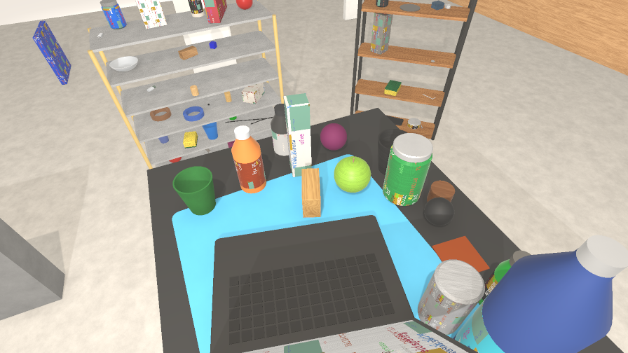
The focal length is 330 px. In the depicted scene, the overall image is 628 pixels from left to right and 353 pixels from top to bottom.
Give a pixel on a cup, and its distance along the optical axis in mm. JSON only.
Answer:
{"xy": [193, 183], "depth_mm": 695}

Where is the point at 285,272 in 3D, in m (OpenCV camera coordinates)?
(-0.050, 0.169, 0.579)

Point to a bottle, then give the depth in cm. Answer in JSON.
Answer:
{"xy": [549, 302], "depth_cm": 29.1}

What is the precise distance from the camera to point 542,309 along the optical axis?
11.62 inches

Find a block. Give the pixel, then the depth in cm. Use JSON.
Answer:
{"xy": [311, 193], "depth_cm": 64.9}

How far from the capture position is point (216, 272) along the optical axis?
58.2cm

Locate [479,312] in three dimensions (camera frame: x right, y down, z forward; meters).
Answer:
(0.199, 0.164, 0.395)

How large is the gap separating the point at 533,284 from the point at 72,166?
93.64 inches

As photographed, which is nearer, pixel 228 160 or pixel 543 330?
pixel 543 330

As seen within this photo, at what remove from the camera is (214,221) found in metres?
0.676

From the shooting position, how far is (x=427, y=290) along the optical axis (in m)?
0.488

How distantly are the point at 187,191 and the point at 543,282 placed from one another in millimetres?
619

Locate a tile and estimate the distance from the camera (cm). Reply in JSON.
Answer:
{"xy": [460, 253], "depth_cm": 61.2}

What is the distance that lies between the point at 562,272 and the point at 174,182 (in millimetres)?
613

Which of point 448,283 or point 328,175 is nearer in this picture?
point 448,283

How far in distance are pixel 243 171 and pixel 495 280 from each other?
489mm

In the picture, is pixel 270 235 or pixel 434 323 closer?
pixel 434 323

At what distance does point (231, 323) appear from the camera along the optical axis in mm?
519

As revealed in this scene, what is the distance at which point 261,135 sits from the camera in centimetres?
215.1

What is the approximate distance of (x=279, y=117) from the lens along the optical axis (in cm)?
73.0

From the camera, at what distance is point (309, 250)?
611 millimetres
